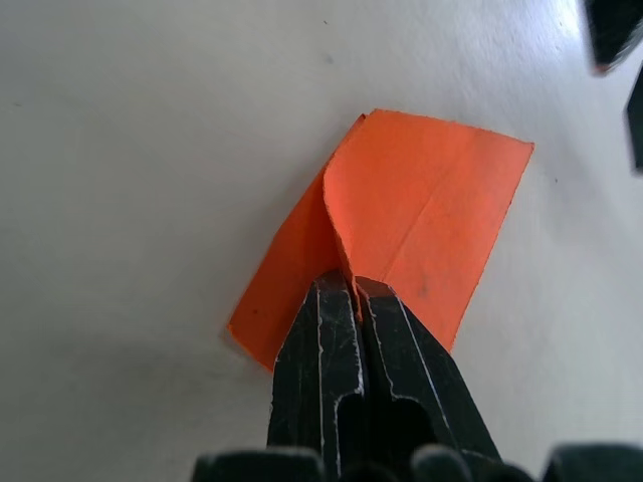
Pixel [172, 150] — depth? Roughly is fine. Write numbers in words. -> Nine centimetres
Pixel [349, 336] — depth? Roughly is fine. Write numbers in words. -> Seven centimetres
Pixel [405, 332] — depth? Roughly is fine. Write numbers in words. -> Seven centimetres
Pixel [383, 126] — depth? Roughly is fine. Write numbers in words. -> Thirteen centimetres
